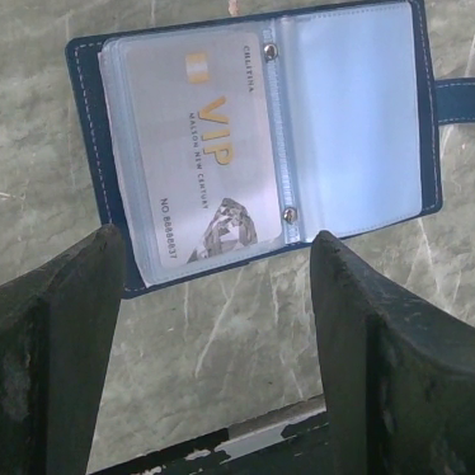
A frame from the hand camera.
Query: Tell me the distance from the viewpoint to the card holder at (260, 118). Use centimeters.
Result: 22.1 cm
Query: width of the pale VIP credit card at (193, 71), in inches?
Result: 2.1 in
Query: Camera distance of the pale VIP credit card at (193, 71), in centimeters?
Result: 20.8 cm
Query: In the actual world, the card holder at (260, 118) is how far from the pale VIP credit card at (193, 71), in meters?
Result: 0.034 m
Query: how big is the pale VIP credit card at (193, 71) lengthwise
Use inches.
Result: 3.5 in
